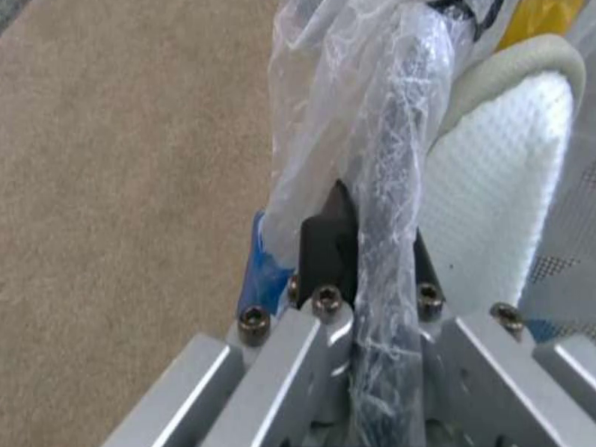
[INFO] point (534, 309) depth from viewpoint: 0.225 m
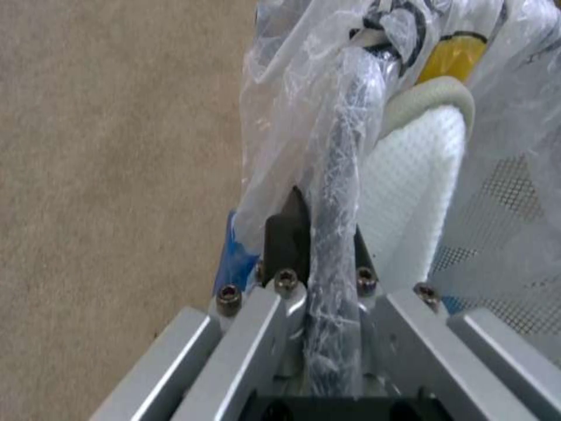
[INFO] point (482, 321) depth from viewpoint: 0.076 m
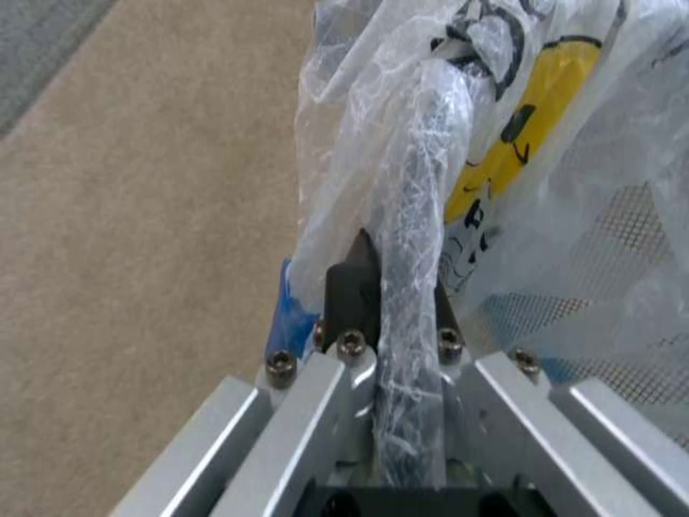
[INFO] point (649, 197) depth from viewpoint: 0.173 m
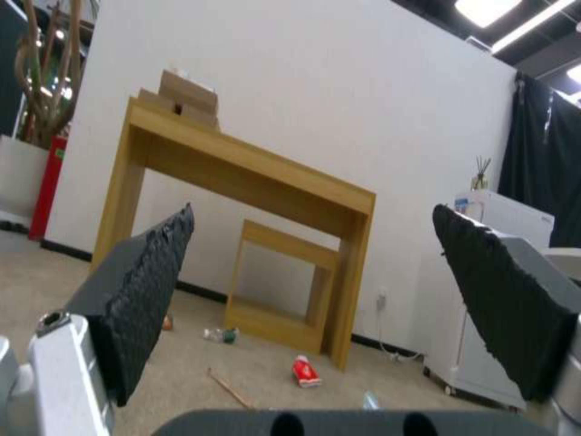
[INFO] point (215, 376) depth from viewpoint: 1.063 m
